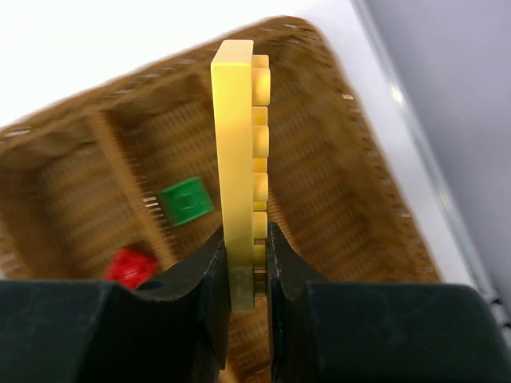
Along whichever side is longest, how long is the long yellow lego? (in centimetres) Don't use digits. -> Ten centimetres.
